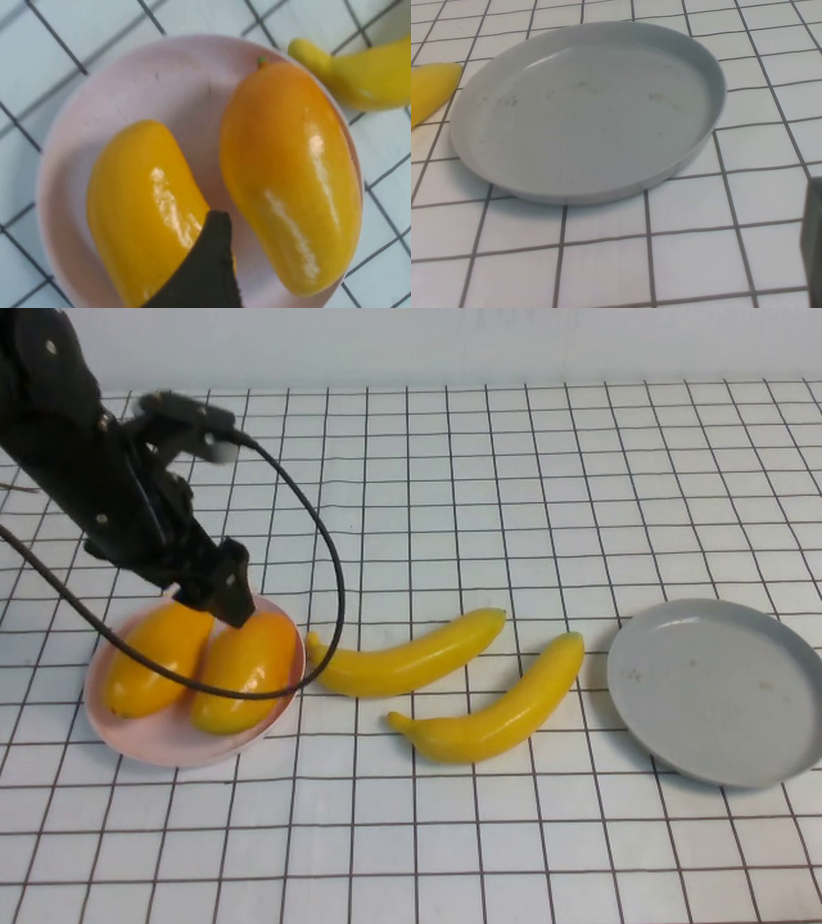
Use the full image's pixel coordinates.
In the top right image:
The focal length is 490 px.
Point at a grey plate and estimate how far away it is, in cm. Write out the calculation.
Location: (593, 109)
Edge pixels: (450, 139), (725, 89)
Span in the image = √((725 - 450)² + (139 - 89)²) = 280 px
Physical span ≈ 19.0 cm
Depth = focal length × physical span / span in the image = 490 × 19.0 / 280 = 33.2 cm
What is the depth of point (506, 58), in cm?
39.3
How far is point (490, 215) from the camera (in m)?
0.298
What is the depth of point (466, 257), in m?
0.277
